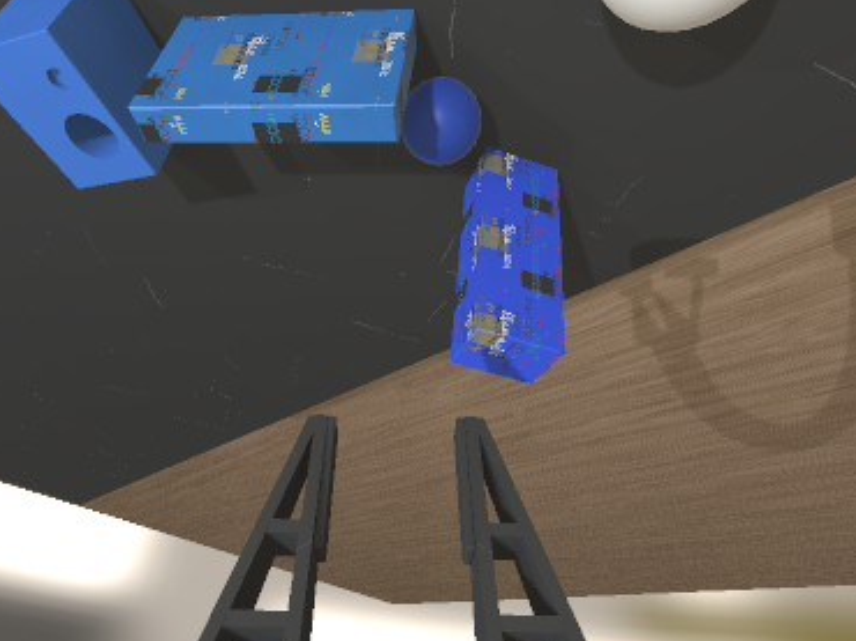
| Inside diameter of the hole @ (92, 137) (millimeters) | 25 |
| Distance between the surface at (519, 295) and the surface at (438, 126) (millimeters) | 86 |
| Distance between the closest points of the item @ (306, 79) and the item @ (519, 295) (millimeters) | 65 |
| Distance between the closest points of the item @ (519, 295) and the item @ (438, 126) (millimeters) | 16 |
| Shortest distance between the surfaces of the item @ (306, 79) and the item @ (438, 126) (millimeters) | 10 |
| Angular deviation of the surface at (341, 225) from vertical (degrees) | 90 |
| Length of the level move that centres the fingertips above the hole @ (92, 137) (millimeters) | 169 |
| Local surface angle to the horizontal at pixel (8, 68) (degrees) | 0 |
